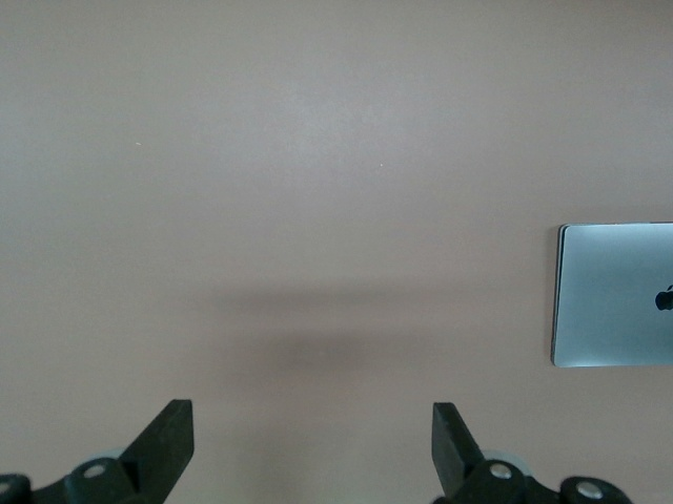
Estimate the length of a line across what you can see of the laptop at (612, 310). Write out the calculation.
Physical span ~ 20.7 cm
Endpoints: (612, 224), (612, 364)
Apparent span = 364 - 224 = 140 px
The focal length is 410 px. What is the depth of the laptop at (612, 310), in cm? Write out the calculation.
Distance from the camera = focal length * physical span / apparent span = 410 * 20.7 / 140 = 60.6 cm
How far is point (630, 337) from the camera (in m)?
0.587
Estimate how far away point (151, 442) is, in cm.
12.0
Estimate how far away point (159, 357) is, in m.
0.589
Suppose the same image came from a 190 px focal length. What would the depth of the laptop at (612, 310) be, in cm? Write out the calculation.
Distance from the camera = focal length * physical span / apparent span = 190 * 20.7 / 140 = 28.1 cm
